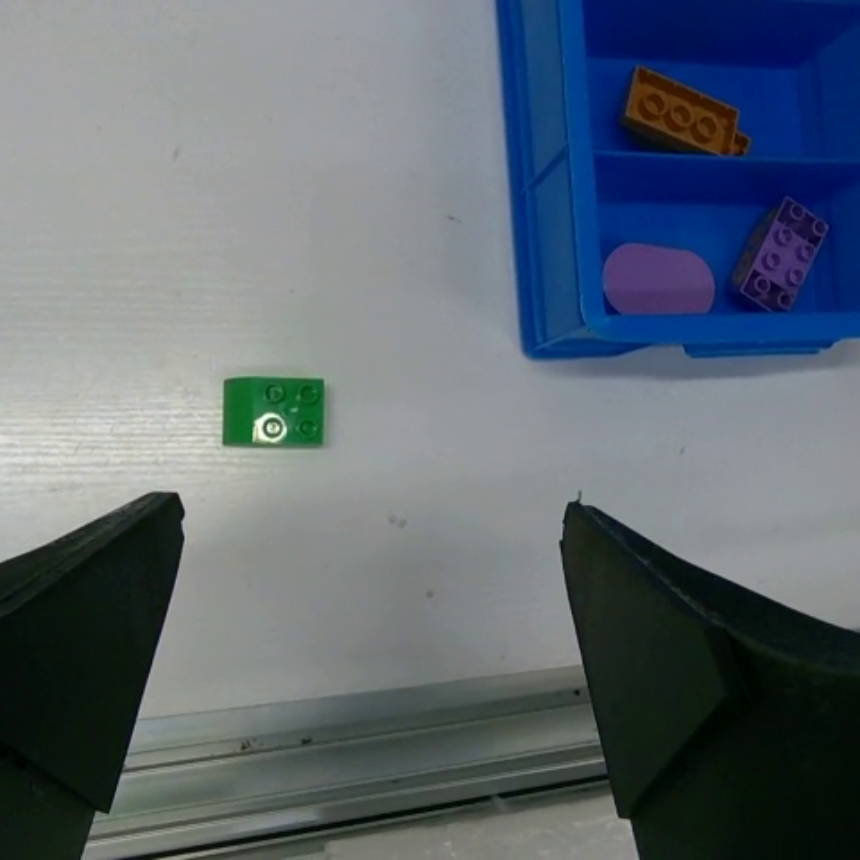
<question>In the picture, if the brown lego at (669, 115) slid a little to the left, would the sideways gap between the brown lego at (669, 115) and the green lego at (275, 412) widen?</question>
<answer>no</answer>
<question>If a vertical crop line were drawn between the brown lego at (669, 115) and the green lego at (275, 412), which side, left or right, should you keep to retain the brown lego at (669, 115)?</question>
<answer>right</answer>
